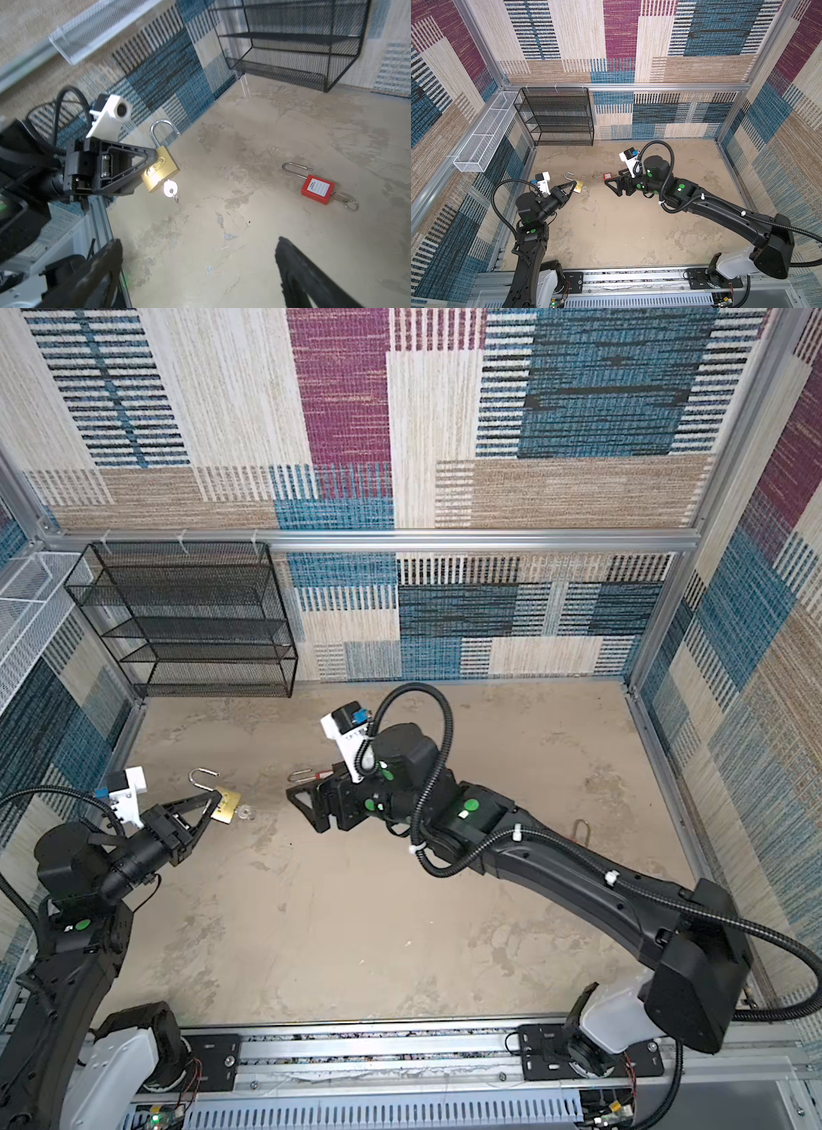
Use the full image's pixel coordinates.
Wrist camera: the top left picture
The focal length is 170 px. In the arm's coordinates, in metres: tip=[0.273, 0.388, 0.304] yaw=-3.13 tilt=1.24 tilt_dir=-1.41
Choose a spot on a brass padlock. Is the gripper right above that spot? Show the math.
Brass padlock: at (161, 171)
Going straight down, the gripper lands at: (266, 298)
Gap right in the picture ≈ -0.071 m
Gap up in the picture ≈ 0.107 m
Picture right, in the arm's axes = (cos(yaw), sin(yaw)) = (cos(-3.13), sin(-3.13)) = (-1.000, -0.012)
Picture up, in the arm's axes = (-sin(yaw), cos(yaw)) = (0.012, -1.000)
Move = gap right × picture right + gap up × picture up = -0.071 × (-1.000, -0.012) + 0.107 × (0.012, -1.000) = (0.072, -0.106) m
Target = tip + move = (0.273, 0.388) + (0.072, -0.106) = (0.345, 0.282) m
Length of the move = √(0.072² + (-0.106)²) = 0.128 m
Lined up (within 0.02 m)? 0.128 ≥ 0.02, so no
